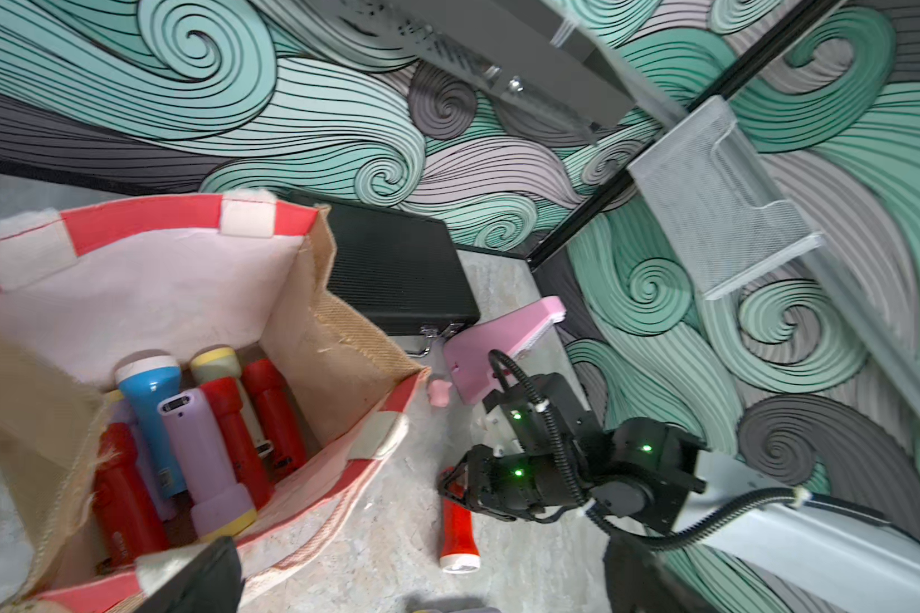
Prompt: The red flashlight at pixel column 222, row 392 sits toward which compass direction, east or west, if this photo was taken with the camera level and looking north?
Response: West.

Prompt: To blur out the red flashlight for privacy, which half of the image can stay sharp, right or left?
Response: Right.

